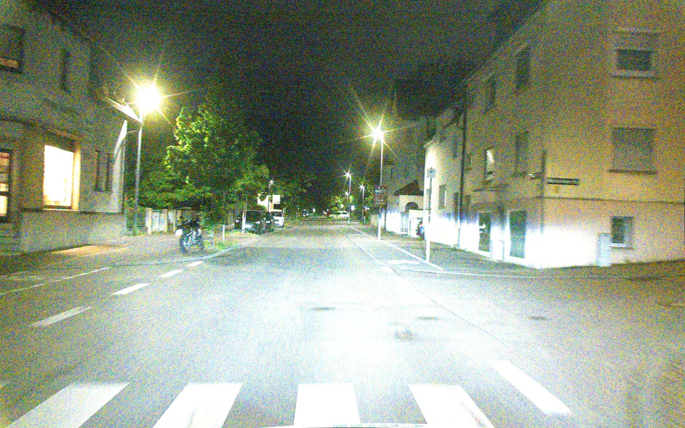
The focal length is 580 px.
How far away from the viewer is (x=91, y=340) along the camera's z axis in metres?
6.84

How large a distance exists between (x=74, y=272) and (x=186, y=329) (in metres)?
7.78

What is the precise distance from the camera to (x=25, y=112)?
16889 mm

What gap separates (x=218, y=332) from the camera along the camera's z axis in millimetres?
7405

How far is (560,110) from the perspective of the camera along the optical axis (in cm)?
1671

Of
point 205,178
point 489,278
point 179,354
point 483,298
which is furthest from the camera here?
point 205,178

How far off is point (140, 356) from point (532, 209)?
13531 millimetres

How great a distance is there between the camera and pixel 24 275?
13.5 m

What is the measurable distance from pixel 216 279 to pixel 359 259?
22.5ft

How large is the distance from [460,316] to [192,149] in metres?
15.9

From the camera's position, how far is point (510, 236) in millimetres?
19346

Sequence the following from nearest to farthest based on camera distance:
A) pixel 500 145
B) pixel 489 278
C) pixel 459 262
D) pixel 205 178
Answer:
pixel 489 278, pixel 459 262, pixel 500 145, pixel 205 178

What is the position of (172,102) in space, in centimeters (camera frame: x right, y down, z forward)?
(-1152, -673, 3774)

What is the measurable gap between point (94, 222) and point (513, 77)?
52.5ft

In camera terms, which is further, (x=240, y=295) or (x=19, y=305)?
(x=240, y=295)

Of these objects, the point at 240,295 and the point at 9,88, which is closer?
the point at 240,295

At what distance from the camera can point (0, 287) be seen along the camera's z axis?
11297 mm

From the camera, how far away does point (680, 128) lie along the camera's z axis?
55.2 ft

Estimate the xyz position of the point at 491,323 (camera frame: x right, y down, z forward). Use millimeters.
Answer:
(2069, 1555, 8337)

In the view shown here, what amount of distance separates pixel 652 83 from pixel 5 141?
758 inches

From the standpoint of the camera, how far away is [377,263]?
59.4ft

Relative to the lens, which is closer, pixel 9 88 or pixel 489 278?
pixel 489 278

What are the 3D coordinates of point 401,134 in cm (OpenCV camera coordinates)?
(439, -592, 4738)
